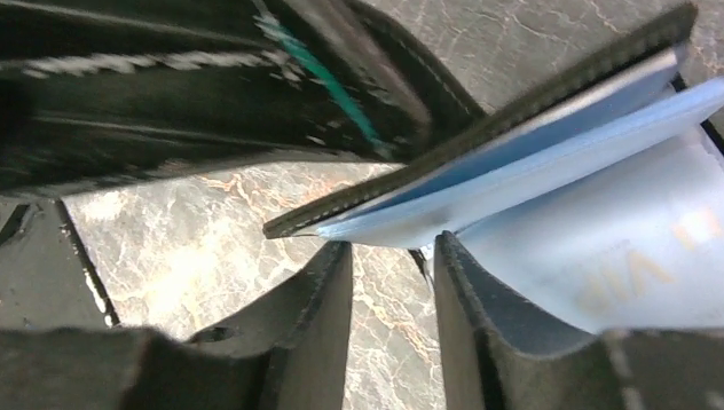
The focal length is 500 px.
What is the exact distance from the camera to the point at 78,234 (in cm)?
29.9

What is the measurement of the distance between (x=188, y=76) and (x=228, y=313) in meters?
0.175

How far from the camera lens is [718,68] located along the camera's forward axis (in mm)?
135

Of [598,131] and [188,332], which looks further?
[188,332]

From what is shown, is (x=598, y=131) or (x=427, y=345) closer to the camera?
(x=598, y=131)

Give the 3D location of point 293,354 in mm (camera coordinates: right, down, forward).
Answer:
(-9, 20, 67)

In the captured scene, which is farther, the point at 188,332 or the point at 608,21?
the point at 188,332

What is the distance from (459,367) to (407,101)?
1.91 inches

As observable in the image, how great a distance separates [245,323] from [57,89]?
47 millimetres

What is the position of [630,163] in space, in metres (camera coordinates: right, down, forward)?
(0.082, -0.013, 0.145)

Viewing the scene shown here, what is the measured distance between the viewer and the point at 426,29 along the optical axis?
0.608 feet

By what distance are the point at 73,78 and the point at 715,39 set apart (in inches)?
6.35

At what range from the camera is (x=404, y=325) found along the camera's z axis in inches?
7.39

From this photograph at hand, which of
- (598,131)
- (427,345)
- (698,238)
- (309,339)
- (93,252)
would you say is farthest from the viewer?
(93,252)

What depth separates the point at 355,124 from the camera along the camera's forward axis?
9.2cm

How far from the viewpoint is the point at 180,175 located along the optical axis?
9.0 centimetres

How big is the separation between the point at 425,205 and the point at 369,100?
0.036 metres

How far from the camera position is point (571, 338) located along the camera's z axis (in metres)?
0.072

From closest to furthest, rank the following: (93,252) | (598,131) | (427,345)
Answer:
(598,131) < (427,345) < (93,252)

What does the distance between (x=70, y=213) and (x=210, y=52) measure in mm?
275

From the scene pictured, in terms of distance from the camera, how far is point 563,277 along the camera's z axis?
6.08 inches

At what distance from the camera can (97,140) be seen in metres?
0.085

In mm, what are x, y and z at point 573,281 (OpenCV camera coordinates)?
(67, 24, 153)
